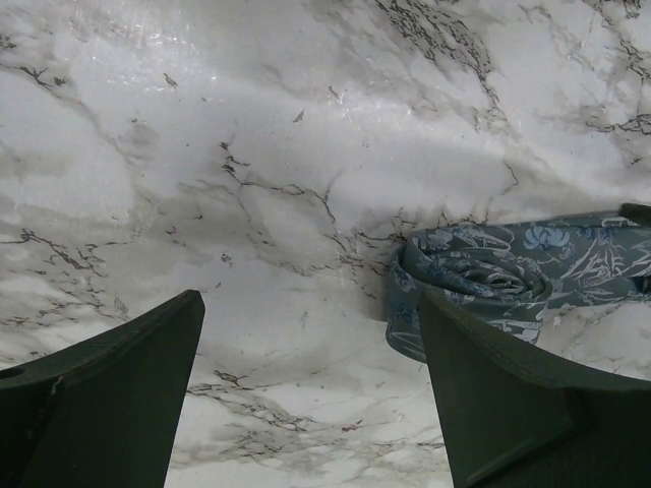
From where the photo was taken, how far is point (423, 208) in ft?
0.701

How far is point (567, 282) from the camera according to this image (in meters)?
0.241

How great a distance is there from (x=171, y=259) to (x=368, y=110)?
11.8 cm

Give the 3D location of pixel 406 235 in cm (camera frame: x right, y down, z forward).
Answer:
(4.2, -0.7, 21.6)

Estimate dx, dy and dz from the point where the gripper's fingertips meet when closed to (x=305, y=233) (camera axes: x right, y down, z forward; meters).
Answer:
(-0.005, -0.027, 0.052)

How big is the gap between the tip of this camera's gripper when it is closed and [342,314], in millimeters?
77

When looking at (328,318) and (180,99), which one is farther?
(328,318)

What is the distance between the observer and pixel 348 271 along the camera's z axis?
21.5 centimetres

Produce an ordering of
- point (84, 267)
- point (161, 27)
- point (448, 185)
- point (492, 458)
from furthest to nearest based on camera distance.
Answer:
point (448, 185), point (84, 267), point (161, 27), point (492, 458)

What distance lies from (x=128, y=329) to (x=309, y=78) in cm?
13.0

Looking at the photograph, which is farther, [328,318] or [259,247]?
[328,318]

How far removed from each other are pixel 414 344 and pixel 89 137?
175 millimetres

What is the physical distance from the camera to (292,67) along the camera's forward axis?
0.572 feet

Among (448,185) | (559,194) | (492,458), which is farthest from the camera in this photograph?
(559,194)

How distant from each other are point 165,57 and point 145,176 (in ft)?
0.164

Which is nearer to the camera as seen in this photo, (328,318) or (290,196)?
(290,196)

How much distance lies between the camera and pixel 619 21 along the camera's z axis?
0.676 feet

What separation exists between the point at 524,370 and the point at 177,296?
10.8cm

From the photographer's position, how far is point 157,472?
0.358 ft

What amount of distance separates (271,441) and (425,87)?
0.217 m

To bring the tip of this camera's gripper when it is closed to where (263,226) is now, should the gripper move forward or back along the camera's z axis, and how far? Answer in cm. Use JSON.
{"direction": "forward", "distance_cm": 4.6}

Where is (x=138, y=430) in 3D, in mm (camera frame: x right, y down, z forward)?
(-48, 46, 99)

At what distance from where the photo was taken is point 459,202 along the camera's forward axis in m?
0.218

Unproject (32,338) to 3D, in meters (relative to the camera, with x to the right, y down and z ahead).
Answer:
(-0.139, 0.042, 0.185)

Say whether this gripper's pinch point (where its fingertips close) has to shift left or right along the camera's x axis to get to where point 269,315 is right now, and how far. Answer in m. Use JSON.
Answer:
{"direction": "left", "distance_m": 0.025}

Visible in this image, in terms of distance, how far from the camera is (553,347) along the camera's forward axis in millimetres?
275

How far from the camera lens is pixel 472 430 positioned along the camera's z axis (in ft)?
0.315
